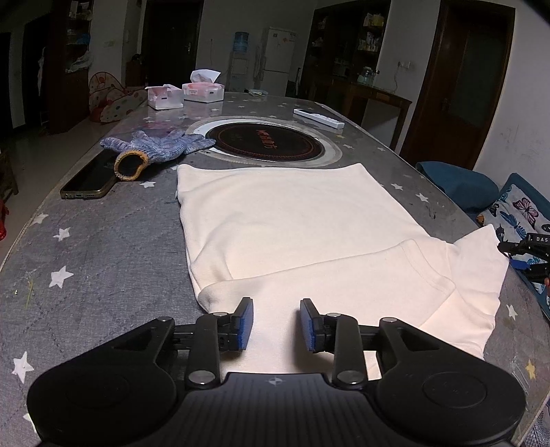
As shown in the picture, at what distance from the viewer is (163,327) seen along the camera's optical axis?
3.33 inches

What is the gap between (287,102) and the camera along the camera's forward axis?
0.863 meters

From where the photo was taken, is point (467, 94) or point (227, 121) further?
point (467, 94)

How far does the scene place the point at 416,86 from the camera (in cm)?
190.5

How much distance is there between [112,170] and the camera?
0.946 ft

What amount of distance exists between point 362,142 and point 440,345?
0.620 metres

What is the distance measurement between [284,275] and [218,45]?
499.0 centimetres

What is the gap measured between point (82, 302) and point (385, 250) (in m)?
0.275

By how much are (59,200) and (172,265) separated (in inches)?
8.35

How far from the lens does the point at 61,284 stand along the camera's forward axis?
15.8 centimetres

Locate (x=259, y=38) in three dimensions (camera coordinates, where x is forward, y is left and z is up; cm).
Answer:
(355.1, 31.4, 370.0)

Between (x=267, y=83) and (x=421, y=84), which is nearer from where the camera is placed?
(x=421, y=84)

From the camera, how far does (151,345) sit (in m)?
0.070

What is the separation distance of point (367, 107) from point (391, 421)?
3.358 meters

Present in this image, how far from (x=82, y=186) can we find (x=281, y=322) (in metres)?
0.295

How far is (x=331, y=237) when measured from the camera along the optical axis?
0.253 m

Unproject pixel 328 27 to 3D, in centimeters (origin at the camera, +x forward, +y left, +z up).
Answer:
(311.7, -88.2, 362.0)

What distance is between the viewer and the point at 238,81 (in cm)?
402.7

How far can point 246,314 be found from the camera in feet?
0.402

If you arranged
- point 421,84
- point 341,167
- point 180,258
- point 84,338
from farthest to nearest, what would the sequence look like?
1. point 421,84
2. point 341,167
3. point 180,258
4. point 84,338

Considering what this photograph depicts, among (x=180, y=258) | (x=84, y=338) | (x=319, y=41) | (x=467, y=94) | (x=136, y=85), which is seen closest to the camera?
(x=84, y=338)

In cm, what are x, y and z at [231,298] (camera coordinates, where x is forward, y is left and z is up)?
(16.0, 2.9, -3.6)
